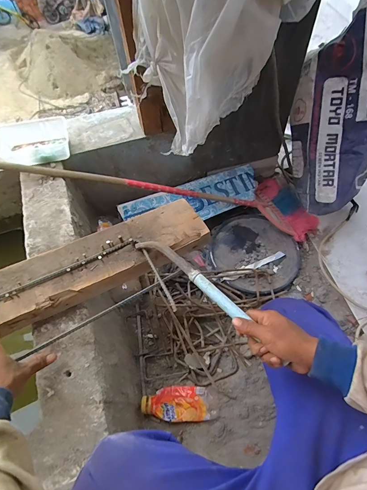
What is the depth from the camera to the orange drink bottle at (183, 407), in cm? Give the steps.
Edge pixels: (140, 404), (216, 404)
Physical size across the line of sight ≈ 18.9 cm
Apparent size = 216 − 140 = 76 px
Focal length ≈ 290 px
Depth = focal length × physical size / apparent size = 290 × 18.9 / 76 = 72.1 cm
